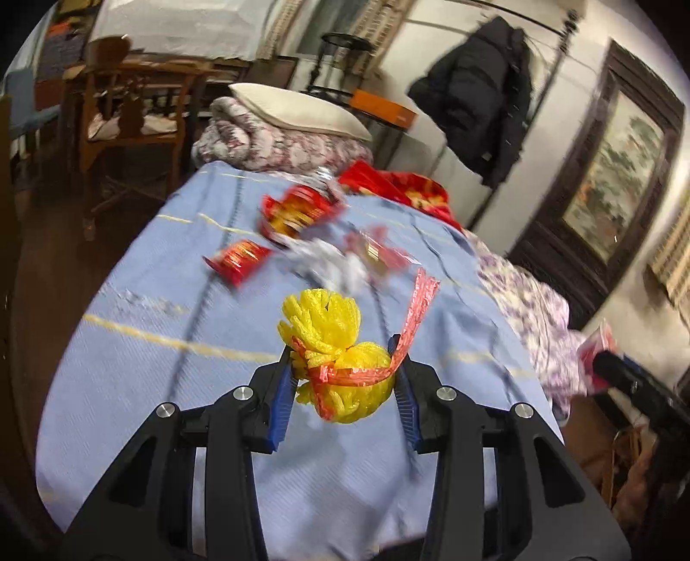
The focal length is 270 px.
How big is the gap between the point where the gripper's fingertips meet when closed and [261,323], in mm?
100

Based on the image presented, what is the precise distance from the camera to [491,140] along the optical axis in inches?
34.60

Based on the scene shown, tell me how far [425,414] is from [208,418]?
0.219 ft

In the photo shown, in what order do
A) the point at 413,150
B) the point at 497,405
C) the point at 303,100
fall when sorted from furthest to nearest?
the point at 413,150
the point at 303,100
the point at 497,405

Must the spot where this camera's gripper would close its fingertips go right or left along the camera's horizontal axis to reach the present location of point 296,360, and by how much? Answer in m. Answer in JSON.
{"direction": "left", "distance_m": 0.019}

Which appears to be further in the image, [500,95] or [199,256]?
[500,95]

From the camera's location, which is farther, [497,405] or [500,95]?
[500,95]

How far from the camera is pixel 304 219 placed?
0.285 meters

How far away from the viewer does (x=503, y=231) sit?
4.450 ft

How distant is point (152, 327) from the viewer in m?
0.157

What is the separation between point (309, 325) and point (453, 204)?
151.9 centimetres

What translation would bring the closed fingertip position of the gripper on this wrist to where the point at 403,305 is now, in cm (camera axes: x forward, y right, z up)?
(15.5, 6.3, 0.3)

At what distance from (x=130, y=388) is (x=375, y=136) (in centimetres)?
185.9

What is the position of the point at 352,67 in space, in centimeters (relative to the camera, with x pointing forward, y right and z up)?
(149.8, 4.9, 151.6)

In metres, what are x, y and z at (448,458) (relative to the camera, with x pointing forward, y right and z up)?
(0.050, 0.025, -0.045)

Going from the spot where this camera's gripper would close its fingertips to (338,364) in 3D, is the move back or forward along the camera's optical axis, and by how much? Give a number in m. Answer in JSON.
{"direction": "back", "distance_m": 0.036}

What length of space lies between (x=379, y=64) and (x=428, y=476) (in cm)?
213.7

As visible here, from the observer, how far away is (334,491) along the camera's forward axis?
0.122 m

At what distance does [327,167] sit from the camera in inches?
43.24

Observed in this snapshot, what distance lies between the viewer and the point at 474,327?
0.278 metres

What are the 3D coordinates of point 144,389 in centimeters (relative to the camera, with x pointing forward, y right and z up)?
(12.2, -12.9, -7.3)

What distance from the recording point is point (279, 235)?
0.903 feet

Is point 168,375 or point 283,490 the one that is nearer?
point 283,490

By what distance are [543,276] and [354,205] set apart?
1.136 m

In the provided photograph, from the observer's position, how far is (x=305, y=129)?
3.156ft

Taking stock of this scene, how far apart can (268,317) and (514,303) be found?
90.6 cm

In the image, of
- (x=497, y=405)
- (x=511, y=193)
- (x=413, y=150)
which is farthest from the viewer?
(x=413, y=150)
